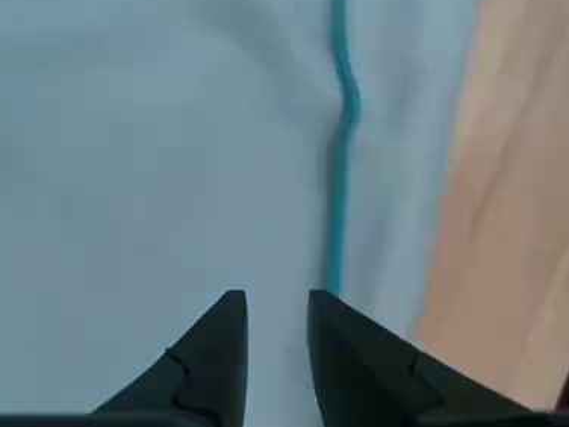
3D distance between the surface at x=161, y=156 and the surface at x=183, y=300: 4.6 centimeters
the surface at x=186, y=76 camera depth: 14.8 centimeters
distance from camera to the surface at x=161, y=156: 14.6 centimeters
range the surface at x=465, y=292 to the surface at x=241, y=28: 14.9 centimeters
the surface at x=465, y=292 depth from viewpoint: 22.5 centimeters
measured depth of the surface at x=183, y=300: 15.5 centimeters
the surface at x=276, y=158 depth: 16.7 centimeters
